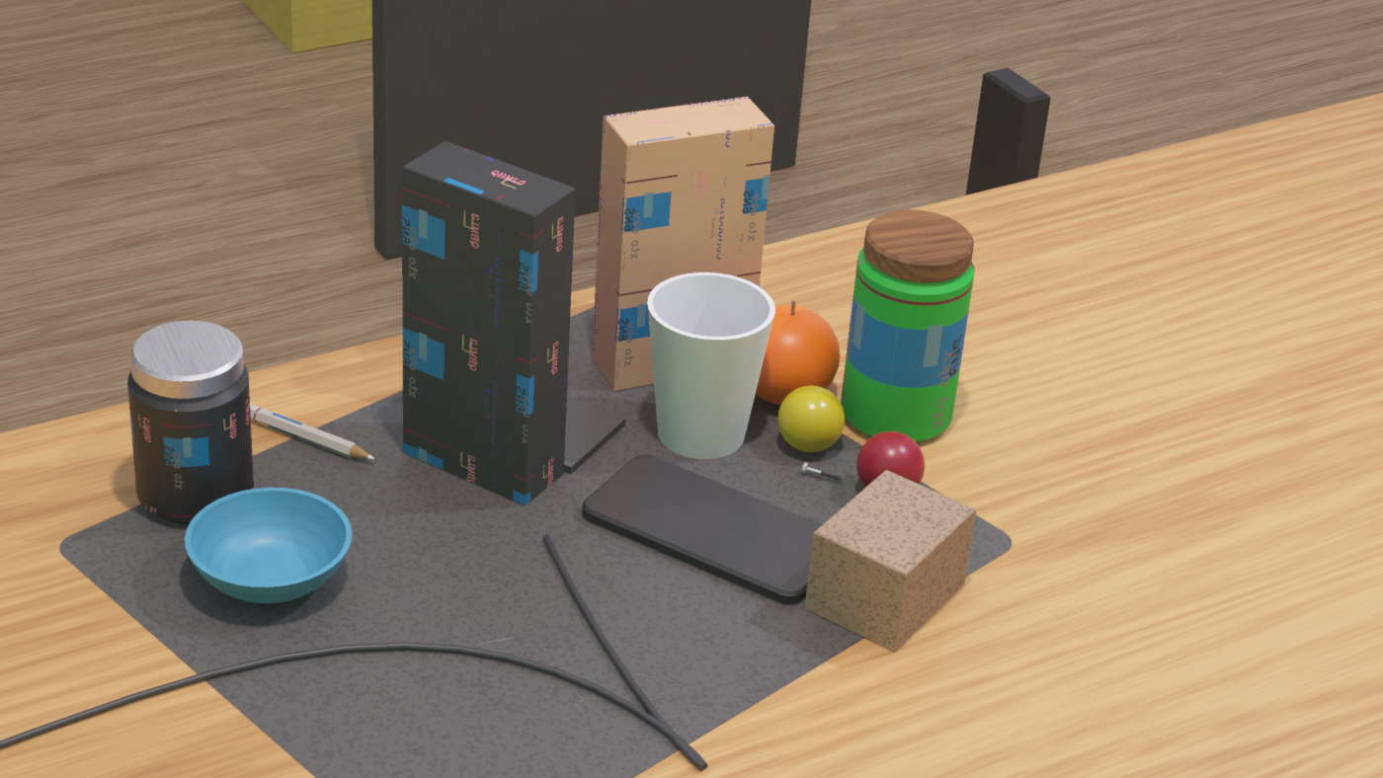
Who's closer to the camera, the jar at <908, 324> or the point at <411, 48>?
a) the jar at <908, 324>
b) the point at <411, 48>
a)

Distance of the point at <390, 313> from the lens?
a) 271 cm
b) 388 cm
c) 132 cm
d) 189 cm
a)

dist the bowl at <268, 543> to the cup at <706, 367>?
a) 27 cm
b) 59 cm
a)

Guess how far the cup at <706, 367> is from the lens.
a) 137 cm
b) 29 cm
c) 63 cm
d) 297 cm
a)

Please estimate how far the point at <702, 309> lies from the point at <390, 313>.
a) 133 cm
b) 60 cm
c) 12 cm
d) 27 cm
a)

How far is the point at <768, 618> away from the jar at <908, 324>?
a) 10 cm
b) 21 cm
b)

